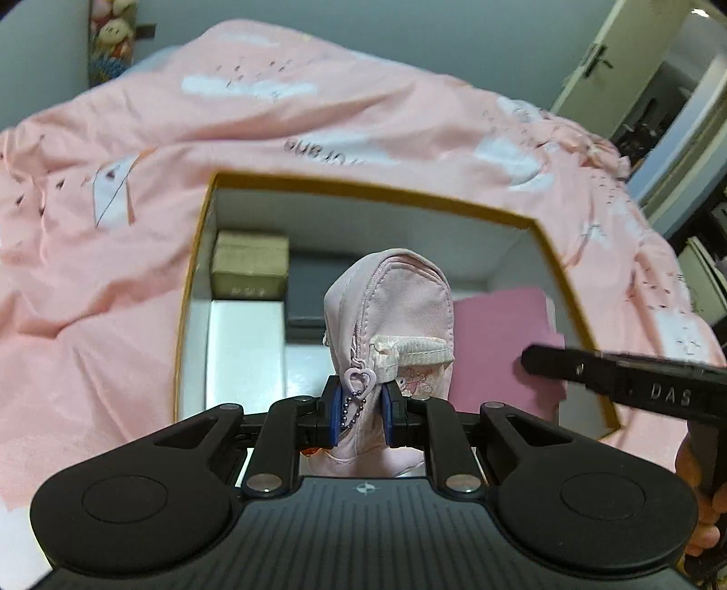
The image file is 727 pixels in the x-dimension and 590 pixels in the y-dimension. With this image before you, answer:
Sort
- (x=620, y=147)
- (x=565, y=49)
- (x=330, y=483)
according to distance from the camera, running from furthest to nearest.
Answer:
(x=620, y=147) → (x=565, y=49) → (x=330, y=483)

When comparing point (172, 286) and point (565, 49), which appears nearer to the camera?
point (172, 286)

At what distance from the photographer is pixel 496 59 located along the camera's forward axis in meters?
1.403

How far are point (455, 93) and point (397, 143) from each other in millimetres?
209

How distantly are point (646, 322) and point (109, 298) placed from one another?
62.3cm

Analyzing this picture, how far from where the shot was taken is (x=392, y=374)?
0.140m

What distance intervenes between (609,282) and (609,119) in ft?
6.793

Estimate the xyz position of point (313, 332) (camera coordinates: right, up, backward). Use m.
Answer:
(-0.043, -0.023, -0.269)

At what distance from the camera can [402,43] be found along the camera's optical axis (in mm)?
1366

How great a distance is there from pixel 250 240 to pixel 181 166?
0.140m

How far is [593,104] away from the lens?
1443mm

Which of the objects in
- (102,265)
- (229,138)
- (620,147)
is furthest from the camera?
(620,147)

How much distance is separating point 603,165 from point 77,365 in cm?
135.4

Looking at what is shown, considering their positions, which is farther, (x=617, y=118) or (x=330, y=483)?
(x=617, y=118)

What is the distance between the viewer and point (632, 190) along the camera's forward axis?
2416 mm

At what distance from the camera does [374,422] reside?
137mm

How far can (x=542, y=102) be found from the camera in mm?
1559

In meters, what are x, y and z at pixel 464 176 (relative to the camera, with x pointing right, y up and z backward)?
(0.137, 0.179, -0.439)

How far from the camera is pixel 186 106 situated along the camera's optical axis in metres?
0.335

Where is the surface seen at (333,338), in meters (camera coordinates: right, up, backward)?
(-0.014, -0.014, -0.138)

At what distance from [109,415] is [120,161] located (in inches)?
10.37

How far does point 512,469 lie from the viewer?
2.54 inches
